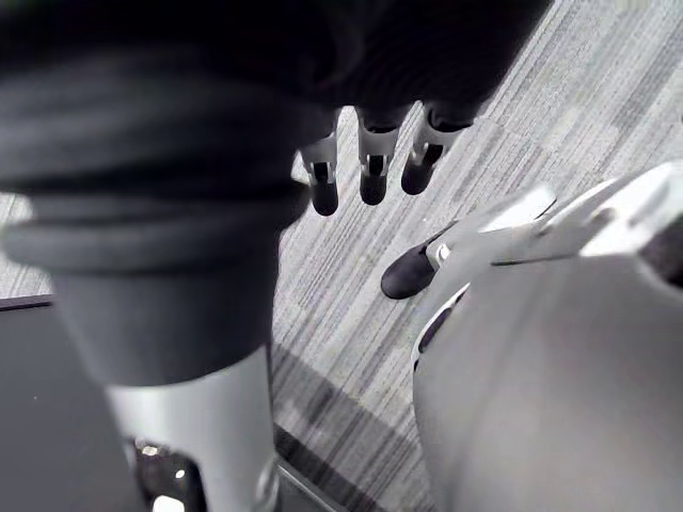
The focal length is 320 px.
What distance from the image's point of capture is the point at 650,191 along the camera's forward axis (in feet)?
0.384

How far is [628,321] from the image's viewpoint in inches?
3.68

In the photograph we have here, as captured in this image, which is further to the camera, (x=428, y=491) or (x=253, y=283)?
(x=428, y=491)

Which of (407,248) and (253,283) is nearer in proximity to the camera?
(253,283)

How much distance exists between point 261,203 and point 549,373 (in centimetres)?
10.4

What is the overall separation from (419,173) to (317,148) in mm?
79

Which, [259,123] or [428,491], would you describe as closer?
[259,123]

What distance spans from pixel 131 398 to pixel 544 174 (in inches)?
26.44

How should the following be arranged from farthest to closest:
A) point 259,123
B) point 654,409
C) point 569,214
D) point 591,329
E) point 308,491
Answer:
point 308,491, point 569,214, point 591,329, point 654,409, point 259,123

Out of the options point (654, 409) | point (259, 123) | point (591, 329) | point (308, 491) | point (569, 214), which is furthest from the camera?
point (308, 491)

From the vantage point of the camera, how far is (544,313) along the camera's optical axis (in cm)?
11.9

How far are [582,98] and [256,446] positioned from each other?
0.722m

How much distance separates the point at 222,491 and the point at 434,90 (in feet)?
0.368

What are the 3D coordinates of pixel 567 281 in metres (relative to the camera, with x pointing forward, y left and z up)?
(0.120, -0.088, -0.005)

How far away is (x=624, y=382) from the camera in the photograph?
0.278 feet

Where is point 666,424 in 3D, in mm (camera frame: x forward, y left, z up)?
(72, -78, -36)

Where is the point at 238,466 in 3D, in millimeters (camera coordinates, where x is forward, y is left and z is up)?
(79, 23, -49)

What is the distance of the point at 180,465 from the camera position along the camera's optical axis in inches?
2.87

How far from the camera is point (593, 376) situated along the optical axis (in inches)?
3.63

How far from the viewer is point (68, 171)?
4.8 centimetres

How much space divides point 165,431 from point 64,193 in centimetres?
5.2

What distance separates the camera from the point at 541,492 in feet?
0.280

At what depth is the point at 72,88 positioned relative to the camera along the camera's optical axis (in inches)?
1.68
